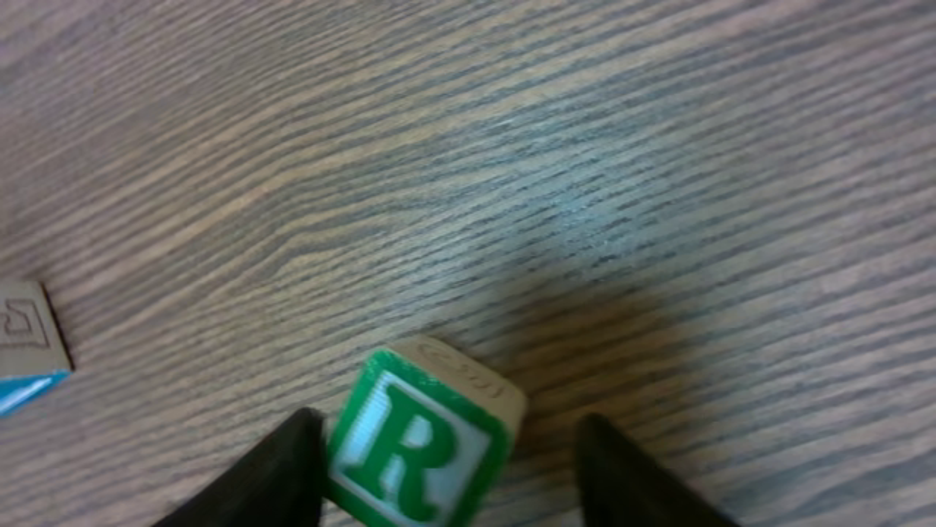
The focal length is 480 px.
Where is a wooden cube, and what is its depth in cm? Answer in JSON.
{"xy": [34, 359], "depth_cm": 12.9}
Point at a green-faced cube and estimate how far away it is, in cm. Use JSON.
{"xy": [420, 444], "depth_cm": 8.3}
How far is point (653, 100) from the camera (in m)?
0.110
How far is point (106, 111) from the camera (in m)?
0.143
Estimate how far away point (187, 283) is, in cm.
13.2
